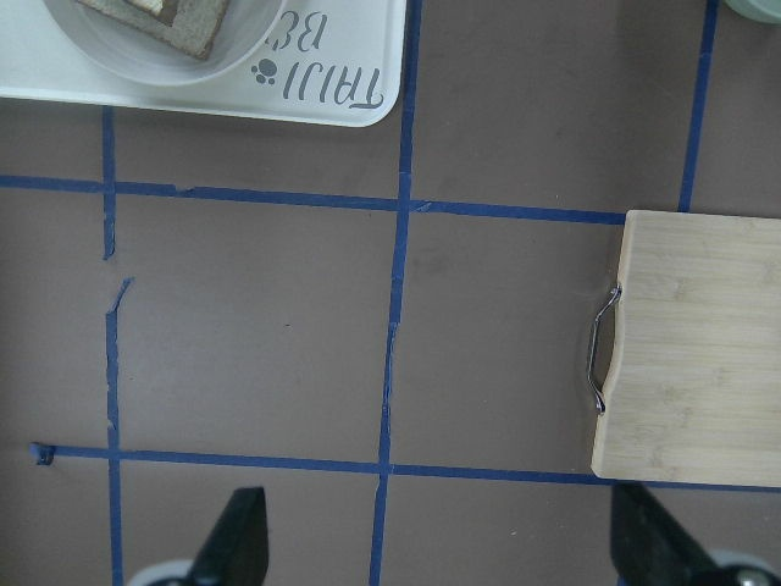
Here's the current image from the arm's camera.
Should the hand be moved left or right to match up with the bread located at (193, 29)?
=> Confirmed: left.
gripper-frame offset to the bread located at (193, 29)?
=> It's 16.2 centimeters to the left, 22.4 centimeters up and 28.9 centimeters forward in the gripper's frame.
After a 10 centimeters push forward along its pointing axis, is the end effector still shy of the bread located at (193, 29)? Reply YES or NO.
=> YES.
